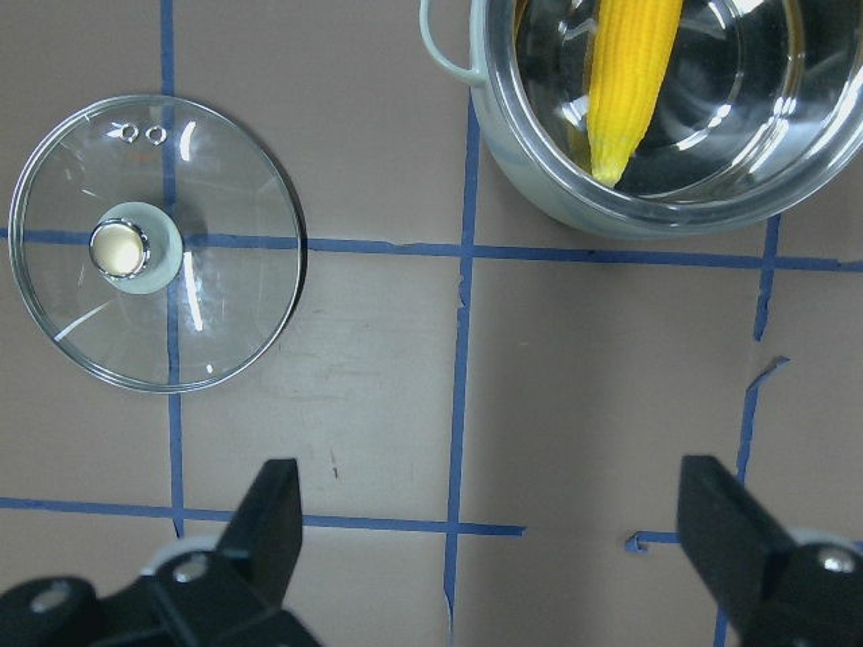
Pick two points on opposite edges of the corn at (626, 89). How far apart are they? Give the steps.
True size: about 4.3 cm
Opposite edges: (589, 82), (656, 95)
Size in pixels = sqrt((656 - 589)^2 + (95 - 82)^2) = 68 px
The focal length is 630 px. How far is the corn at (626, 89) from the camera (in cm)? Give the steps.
Distance = focal length * true size / size in pixels = 630 * 4.3 / 68 = 39.8 cm
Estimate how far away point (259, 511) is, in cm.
11.8
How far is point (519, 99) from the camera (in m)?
0.35
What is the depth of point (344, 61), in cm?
47.6
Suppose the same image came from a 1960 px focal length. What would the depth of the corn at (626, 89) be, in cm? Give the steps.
Distance = focal length * true size / size in pixels = 1960 * 4.3 / 68 = 123.9 cm
